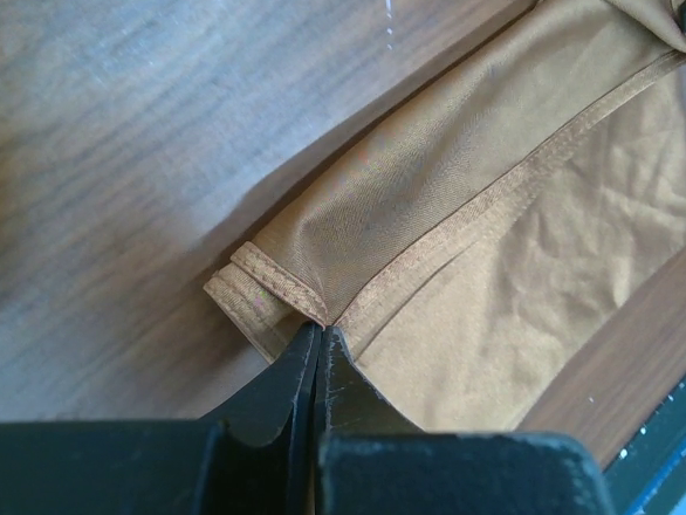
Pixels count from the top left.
### Hey, which is nearer the camera, the spot at pixel (416, 224) or the spot at pixel (306, 302)?
the spot at pixel (306, 302)

### Guess how far the spot at pixel (219, 111) is from the lens. A rough figure will do.
The spot at pixel (219, 111) sits about 144 millimeters away.

### Compare the depth of the spot at pixel (64, 104) and the spot at pixel (505, 125). Which is farther?
That's the spot at pixel (505, 125).

